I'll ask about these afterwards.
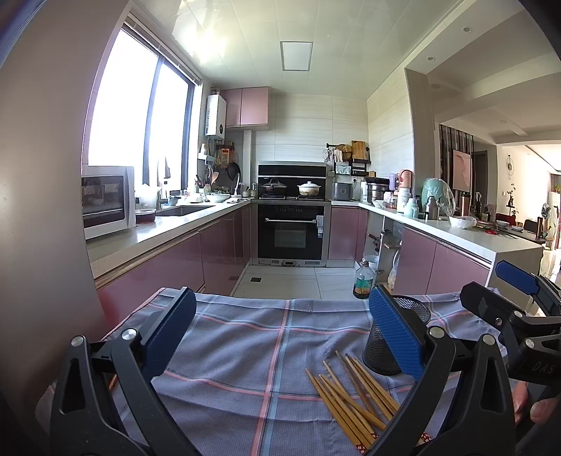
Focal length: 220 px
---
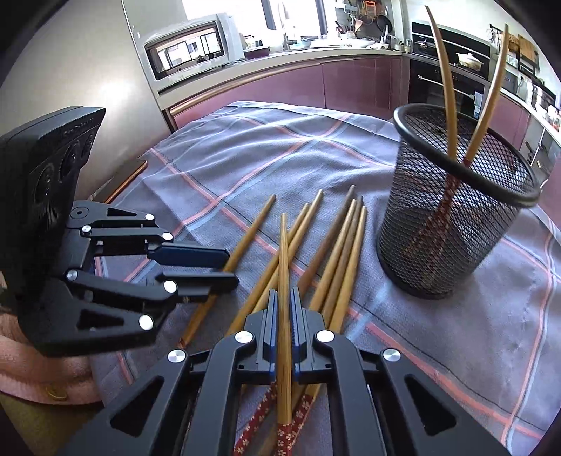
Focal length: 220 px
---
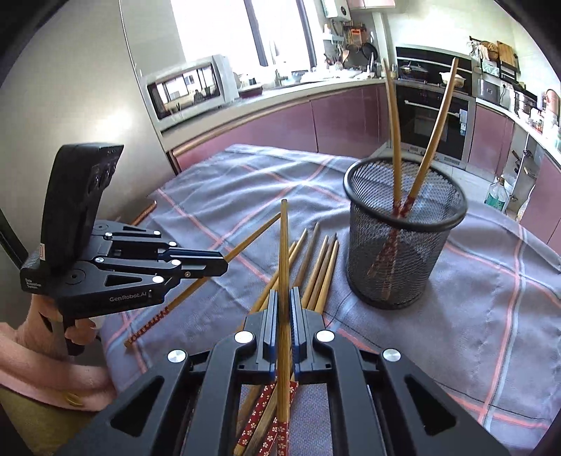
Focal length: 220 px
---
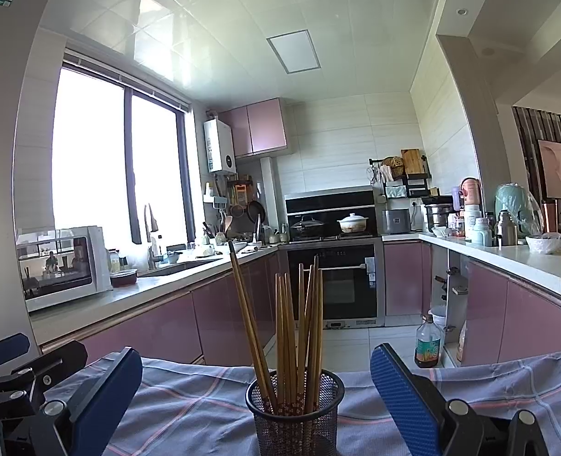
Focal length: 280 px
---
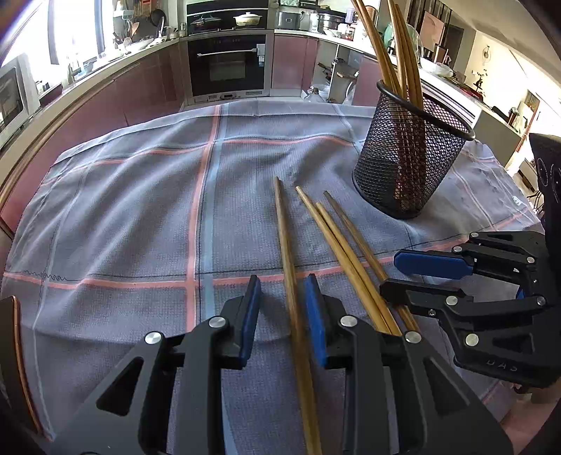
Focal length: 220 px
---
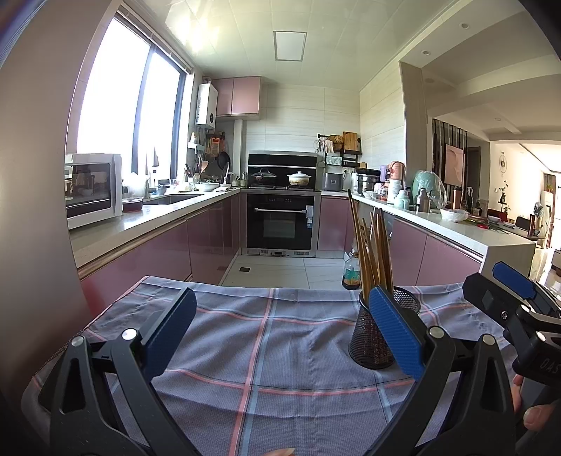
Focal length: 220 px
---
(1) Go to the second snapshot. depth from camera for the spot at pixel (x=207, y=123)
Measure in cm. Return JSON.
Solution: {"estimate_cm": 34.6}
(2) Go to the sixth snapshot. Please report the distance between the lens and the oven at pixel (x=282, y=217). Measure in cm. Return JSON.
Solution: {"estimate_cm": 245.5}
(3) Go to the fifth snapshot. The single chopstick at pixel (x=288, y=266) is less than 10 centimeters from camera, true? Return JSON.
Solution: {"estimate": false}
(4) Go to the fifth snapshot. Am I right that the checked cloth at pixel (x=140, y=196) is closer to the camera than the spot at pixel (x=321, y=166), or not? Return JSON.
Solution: {"estimate": true}
